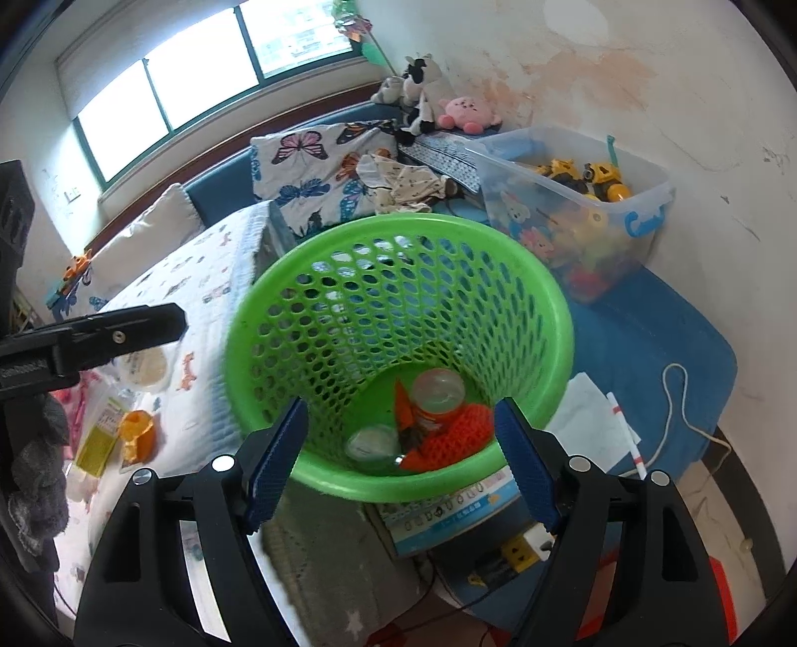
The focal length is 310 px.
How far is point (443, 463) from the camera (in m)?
0.279
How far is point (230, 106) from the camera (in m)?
1.292
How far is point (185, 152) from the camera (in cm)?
132.4
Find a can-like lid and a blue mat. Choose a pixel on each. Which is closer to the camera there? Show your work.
Can-like lid: at (438, 390), depth ≈ 31.3 cm
Blue mat: at (647, 339), depth ≈ 44.7 cm
Depths: 31.3 < 44.7
Closer: can-like lid
